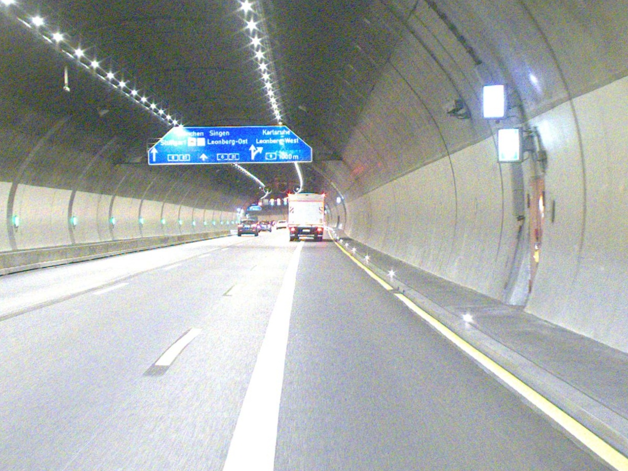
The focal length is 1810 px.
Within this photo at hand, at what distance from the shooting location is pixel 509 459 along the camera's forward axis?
11638 mm

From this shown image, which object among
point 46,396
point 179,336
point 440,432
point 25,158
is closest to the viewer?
point 440,432

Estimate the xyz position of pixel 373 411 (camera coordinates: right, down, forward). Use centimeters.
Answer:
(47, 139, 1445)

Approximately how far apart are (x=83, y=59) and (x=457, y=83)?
1196 inches

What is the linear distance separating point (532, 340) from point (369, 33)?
23.8 m

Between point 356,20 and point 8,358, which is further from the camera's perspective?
point 356,20

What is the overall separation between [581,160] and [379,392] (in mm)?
10114

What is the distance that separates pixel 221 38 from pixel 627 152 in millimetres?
47461

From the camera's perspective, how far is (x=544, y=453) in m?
11.9

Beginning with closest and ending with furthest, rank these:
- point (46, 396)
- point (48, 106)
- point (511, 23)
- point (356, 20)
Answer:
point (46, 396) → point (511, 23) → point (356, 20) → point (48, 106)

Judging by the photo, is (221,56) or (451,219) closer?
(451,219)

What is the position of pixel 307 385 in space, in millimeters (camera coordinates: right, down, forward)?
(-61, 1378, 16781)

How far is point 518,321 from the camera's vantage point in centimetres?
2550

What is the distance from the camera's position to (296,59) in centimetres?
6817

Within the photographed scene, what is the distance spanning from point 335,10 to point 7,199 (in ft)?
111

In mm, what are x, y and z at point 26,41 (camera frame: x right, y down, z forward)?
(-9006, -6028, 56645)

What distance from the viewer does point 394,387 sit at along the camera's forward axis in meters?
16.5

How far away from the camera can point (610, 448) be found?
12.3 m

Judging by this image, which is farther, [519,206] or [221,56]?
[221,56]

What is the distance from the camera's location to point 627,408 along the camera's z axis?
46.1 ft

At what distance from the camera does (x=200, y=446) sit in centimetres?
1210

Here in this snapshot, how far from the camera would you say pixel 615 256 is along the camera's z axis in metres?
22.2

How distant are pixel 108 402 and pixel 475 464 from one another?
4500mm
